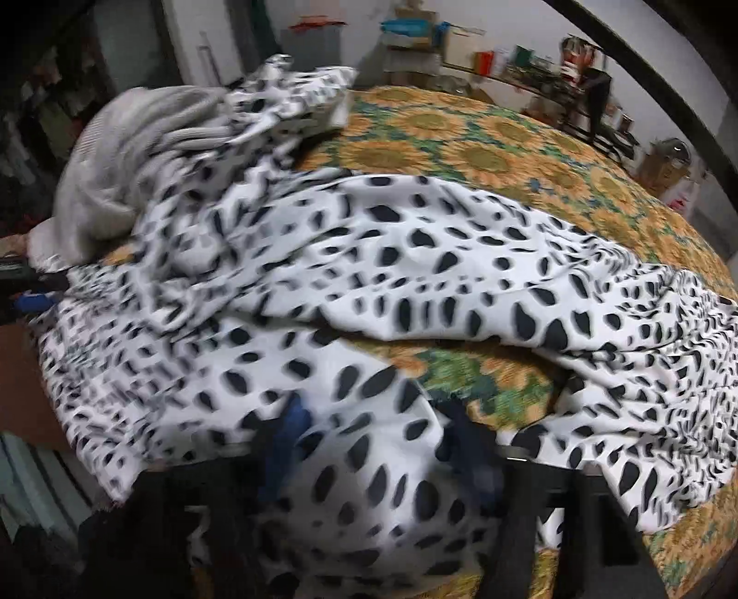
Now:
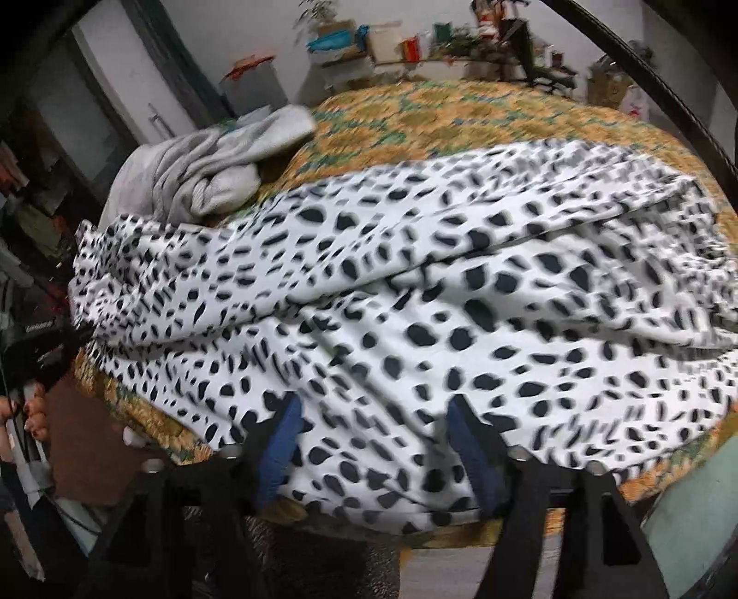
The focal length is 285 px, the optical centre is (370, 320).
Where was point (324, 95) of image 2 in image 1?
[379, 80]
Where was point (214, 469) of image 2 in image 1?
on the gripper
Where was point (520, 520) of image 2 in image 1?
on the gripper
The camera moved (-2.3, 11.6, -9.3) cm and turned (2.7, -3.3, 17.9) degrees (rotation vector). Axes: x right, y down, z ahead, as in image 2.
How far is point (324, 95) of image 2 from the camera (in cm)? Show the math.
Same point in image 1: (379, 80)
Lens distortion: too large to triangulate
Depth ≈ 213.9 cm
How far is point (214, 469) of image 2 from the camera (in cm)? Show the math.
Same point in image 1: it moves with the camera, so can't triangulate
Depth ≈ 6.7 cm
